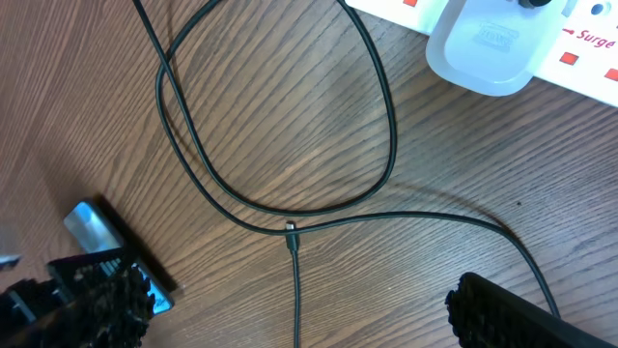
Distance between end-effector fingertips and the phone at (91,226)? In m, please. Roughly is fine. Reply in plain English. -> Measured at the fingertips, my distance to the phone at (91,226) is 0.36 meters.
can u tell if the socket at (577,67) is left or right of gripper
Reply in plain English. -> To bring the tool in line with the socket at (577,67), nudge it right.
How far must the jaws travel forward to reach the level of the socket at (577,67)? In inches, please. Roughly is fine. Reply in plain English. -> The approach-axis offset between the TCP and the socket at (577,67) is 4 inches.
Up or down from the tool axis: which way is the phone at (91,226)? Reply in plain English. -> In gripper coordinates, pointing straight at the phone at (91,226) requires the gripper to move down.
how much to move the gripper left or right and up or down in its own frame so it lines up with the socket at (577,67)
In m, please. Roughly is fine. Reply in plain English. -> The in-plane displacement from the gripper axis to the socket at (577,67) amounts to 0.14 meters to the right and 0.05 meters up.
